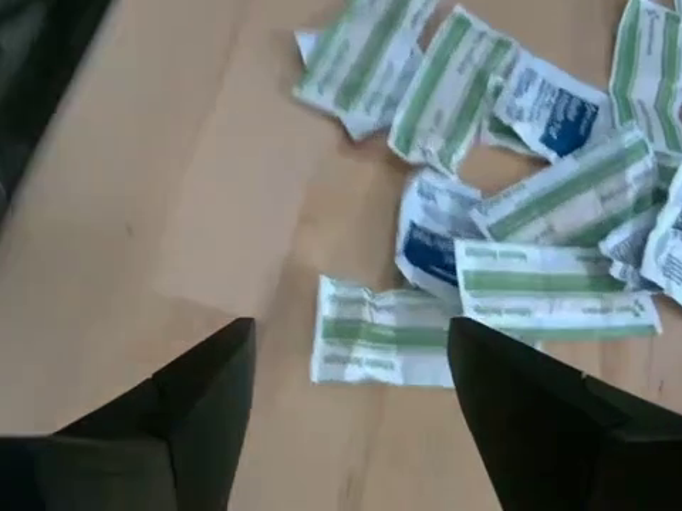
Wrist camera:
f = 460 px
wrist-cam gripper alignment to the thin green-and-white strip packet near (x=652, y=56) = 5.9 inches to the right, 2.7 inches up
fingertip plane to the thin green-and-white strip packet near (x=652, y=56) = 5.5 inches
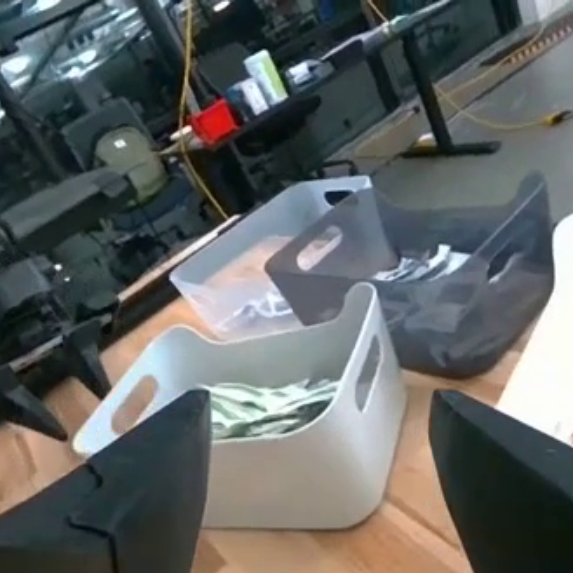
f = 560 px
fingertip plane to the grey bin near (x=460, y=314) = 9.4 inches
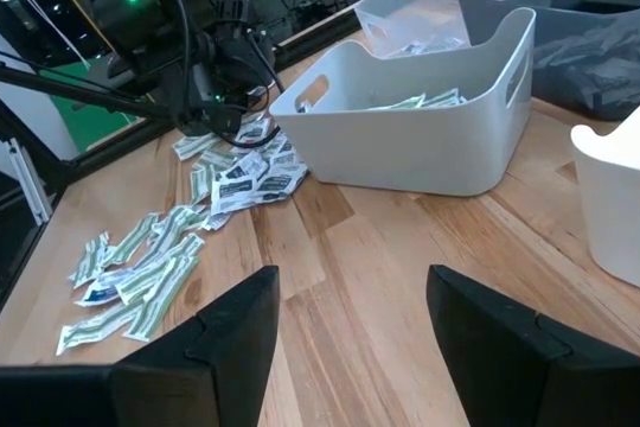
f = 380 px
fingertip plane to the green-and-white strip packet near (x=90, y=268) = 11.0 inches
